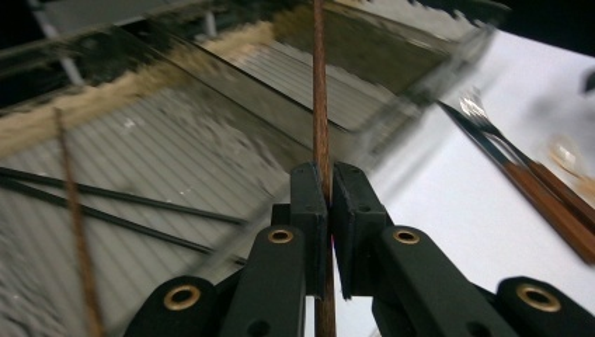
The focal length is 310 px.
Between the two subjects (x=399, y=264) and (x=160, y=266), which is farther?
(x=160, y=266)

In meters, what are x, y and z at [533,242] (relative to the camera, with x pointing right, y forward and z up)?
(0.181, 0.231, -0.056)

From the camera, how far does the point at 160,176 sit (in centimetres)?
25.7

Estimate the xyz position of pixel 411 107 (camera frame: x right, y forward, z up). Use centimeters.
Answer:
(10.1, 26.9, 5.4)

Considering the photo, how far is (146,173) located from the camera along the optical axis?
258 millimetres

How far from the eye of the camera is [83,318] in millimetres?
181

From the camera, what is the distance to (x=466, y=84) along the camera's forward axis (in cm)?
38.2

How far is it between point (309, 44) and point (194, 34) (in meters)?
0.15

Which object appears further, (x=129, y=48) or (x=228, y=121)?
(x=129, y=48)

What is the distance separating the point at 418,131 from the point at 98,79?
0.33m

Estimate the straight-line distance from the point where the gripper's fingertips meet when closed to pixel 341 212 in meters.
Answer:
0.03

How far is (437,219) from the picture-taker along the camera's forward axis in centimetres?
24.1

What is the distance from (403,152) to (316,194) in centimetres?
22.7

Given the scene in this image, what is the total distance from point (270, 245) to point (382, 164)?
0.746ft

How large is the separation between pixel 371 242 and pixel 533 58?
0.52m

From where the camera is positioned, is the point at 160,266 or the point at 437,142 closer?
the point at 160,266

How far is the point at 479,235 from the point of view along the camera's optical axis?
233mm

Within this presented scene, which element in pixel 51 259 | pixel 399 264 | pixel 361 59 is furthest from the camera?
pixel 361 59

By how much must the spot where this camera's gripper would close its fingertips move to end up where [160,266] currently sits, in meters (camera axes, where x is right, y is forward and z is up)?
(-0.102, 0.091, -0.058)

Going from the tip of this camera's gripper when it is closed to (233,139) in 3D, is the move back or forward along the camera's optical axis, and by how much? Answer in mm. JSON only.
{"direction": "forward", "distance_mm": 123}

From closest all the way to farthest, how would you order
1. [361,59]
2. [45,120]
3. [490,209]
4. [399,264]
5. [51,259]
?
1. [399,264]
2. [51,259]
3. [490,209]
4. [45,120]
5. [361,59]

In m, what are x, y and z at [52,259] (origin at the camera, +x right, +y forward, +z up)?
(-0.165, 0.204, -0.061)

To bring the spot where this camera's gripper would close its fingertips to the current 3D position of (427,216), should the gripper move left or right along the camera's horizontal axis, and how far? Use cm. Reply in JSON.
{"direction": "right", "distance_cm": 9.4}

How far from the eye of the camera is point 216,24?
372 millimetres

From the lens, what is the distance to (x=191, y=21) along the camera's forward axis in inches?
13.58

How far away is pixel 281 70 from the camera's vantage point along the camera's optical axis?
0.38m

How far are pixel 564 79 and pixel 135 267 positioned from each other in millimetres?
536
